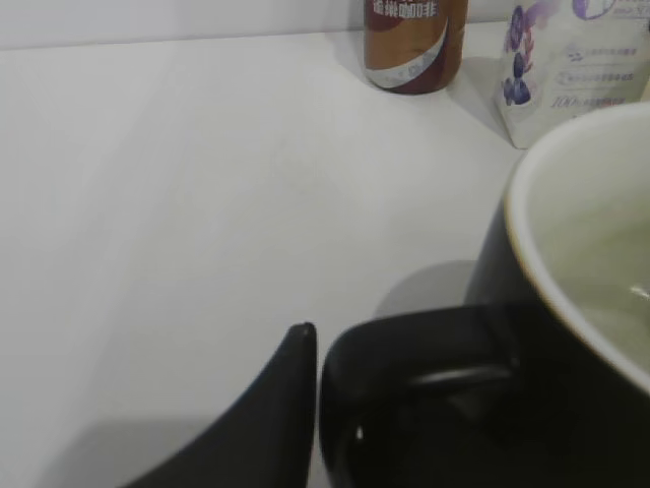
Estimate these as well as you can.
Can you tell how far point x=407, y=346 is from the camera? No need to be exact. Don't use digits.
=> eight centimetres
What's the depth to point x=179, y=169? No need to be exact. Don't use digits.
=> twenty-four centimetres
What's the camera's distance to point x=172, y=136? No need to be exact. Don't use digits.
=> twenty-seven centimetres
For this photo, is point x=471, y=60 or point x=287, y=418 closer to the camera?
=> point x=287, y=418
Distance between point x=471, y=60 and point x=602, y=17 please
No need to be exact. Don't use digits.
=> twelve centimetres
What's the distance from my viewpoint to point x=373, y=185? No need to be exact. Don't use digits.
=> twenty-three centimetres
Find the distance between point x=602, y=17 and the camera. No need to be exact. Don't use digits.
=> twenty centimetres
